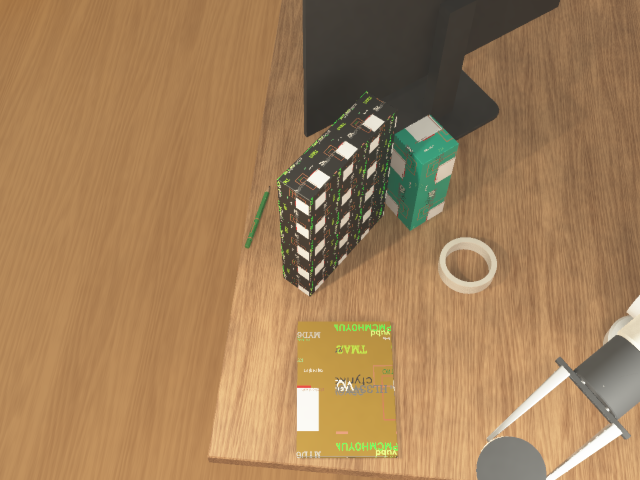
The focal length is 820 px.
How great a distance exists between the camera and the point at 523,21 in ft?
4.884

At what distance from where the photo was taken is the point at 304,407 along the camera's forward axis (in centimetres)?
122.6

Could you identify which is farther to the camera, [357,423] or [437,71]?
[437,71]

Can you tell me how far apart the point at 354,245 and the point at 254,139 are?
1.224m

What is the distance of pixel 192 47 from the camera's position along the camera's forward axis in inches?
107.38

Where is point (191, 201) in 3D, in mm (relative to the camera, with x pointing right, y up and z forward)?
(-378, 113, 2406)

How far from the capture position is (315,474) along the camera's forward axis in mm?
1993

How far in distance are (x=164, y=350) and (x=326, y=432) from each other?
1.042 m

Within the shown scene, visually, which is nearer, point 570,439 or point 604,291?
point 570,439

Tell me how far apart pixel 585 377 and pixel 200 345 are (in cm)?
148.7

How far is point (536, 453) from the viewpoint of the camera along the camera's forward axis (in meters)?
0.714

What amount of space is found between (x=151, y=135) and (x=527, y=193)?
1.426 m

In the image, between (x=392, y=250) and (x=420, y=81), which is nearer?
(x=392, y=250)

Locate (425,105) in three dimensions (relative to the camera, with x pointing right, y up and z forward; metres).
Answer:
(0.192, 0.245, 1.491)

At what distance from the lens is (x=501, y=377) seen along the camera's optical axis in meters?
1.264

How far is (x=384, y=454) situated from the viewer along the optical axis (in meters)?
1.190

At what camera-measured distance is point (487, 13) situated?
1.397 meters
